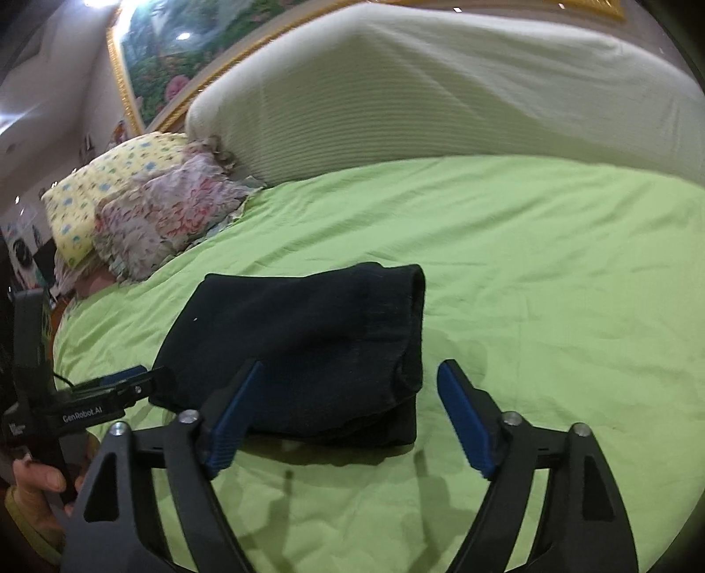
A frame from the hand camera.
For the spot at (223, 217) and the spot at (539, 260), which is farther from the camera?
The spot at (223, 217)
For the spot at (243, 98) and the spot at (537, 214), which is farther from the camera?
The spot at (243, 98)
For the spot at (346, 164) and the spot at (221, 495), which is farther from the camera?
The spot at (346, 164)
What's the camera's distance to the spot at (365, 110)? Round it.
About 15 inches
Compute the norm of the vector from the spot at (537, 214) to the spot at (243, 98). Round it.
About 23 inches
how far away is the spot at (365, 110) from the spot at (346, 164)
Round it.
About 4 inches
